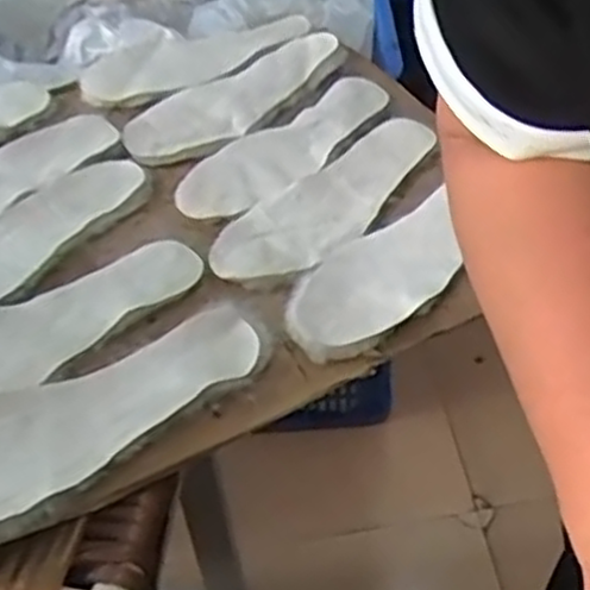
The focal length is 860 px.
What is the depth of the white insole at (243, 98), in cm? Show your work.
Edges: (126, 149), (339, 44)
Physical size ≈ 24.2 cm
Size in the image = √((339 − 126)² + (149 − 44)²) = 237 px
Distance from the camera = focal length × physical size / size in the image = 860 × 24.2 / 237 = 87.8 cm
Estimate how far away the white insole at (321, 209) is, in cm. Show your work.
Edges: (214, 273), (434, 133)
Physical size ≈ 22.9 cm
Size in the image = √((434 − 214)² + (273 − 133)²) = 261 px
Distance from the camera = focal length × physical size / size in the image = 860 × 22.9 / 261 = 75.5 cm
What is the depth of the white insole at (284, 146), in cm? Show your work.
Edges: (180, 211), (385, 92)
Physical size ≈ 22.5 cm
Size in the image = √((385 − 180)² + (211 − 92)²) = 237 px
Distance from the camera = focal length × physical size / size in the image = 860 × 22.5 / 237 = 81.6 cm
